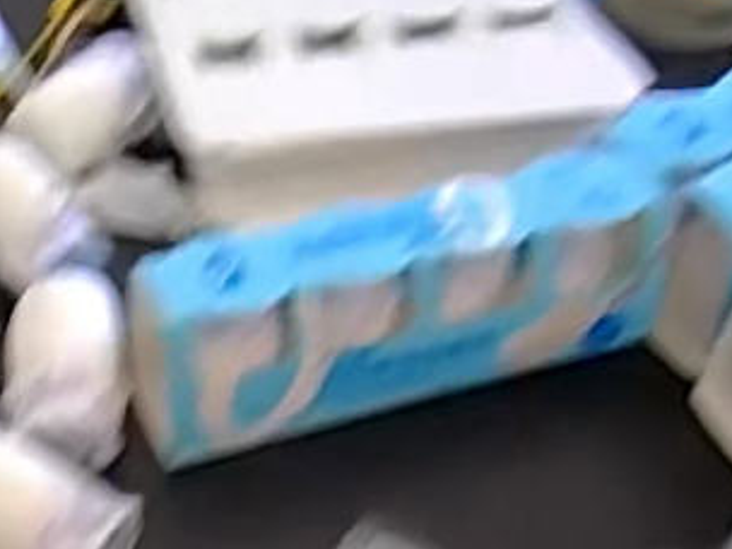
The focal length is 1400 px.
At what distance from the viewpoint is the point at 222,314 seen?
0.648 m

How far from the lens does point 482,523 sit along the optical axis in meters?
0.920

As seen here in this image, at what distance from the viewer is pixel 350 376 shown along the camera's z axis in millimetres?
700

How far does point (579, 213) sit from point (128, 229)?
0.249m

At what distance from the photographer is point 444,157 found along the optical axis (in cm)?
76.1

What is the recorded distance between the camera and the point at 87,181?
0.801 m

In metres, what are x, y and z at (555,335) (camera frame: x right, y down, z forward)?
(0.094, 0.032, 0.742)

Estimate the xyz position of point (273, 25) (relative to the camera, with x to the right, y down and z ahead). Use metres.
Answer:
(-0.059, -0.155, 0.870)

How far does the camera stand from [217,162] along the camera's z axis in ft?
2.578

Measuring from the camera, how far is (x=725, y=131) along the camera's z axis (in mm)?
767

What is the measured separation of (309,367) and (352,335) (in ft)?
0.086

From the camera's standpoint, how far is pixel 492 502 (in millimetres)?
920

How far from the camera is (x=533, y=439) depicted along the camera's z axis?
916 millimetres

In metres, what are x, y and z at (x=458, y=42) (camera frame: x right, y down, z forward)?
(0.055, -0.144, 0.887)

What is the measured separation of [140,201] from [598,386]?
12.54 inches
